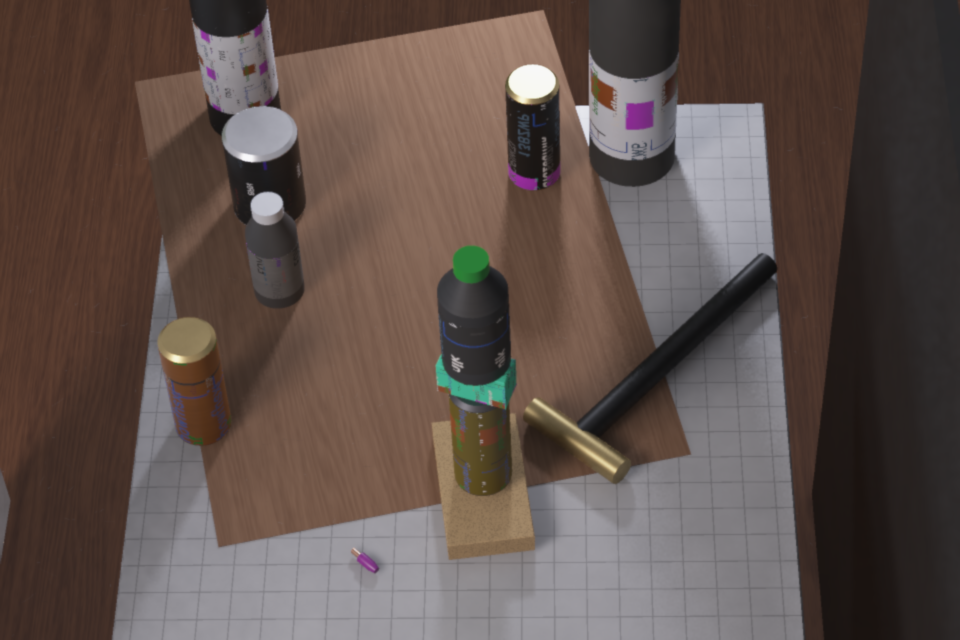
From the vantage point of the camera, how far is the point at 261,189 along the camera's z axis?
2.489 metres

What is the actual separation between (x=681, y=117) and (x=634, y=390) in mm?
380

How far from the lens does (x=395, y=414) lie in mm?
2390

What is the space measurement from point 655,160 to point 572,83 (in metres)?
1.140

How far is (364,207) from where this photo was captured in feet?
8.390

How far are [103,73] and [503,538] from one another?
1.649 m

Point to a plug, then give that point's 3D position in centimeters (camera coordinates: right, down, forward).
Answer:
(365, 561), at (-10.3, 21.7, 227.6)

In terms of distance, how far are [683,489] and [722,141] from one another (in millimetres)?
440

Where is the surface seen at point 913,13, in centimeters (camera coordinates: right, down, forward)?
(37.9, -26.8, 220.9)

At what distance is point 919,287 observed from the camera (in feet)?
7.187

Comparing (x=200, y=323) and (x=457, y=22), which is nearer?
(x=200, y=323)

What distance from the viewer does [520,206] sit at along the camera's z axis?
2.551 metres

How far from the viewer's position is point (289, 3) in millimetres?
3790

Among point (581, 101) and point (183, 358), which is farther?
point (581, 101)

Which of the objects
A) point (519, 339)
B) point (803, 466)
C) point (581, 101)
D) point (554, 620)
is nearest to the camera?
point (554, 620)

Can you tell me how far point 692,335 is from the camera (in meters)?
2.408

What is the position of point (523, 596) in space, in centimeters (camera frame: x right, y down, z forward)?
(3.9, 24.7, 225.8)

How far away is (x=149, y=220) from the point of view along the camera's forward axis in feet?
11.565
